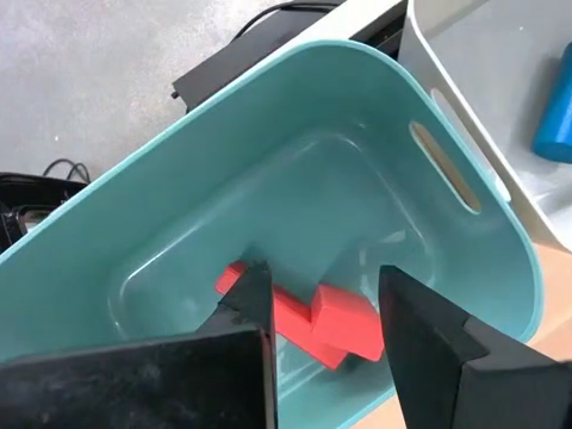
<question>Please determine how far apart pixel (x=362, y=290) and pixel (x=539, y=221) are. Give it in cm. Digits only.</question>
<answer>10.1</answer>
<question>Determine the additional camera distance of pixel (x=549, y=63) over pixel (x=491, y=171). Give it in cm. Digits only.</question>
<answer>6.0</answer>
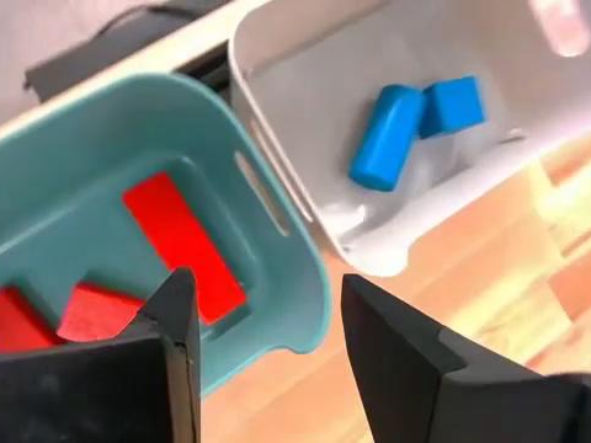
<question>Please determine how far apart pixel (x=337, y=112) and pixel (x=414, y=83) are. Give it in cm. Digits only.</question>
<answer>5.9</answer>
<question>Determine the additional camera distance of pixel (x=337, y=112) over pixel (x=91, y=291). Give it in cm. Digits only.</question>
<answer>5.3</answer>
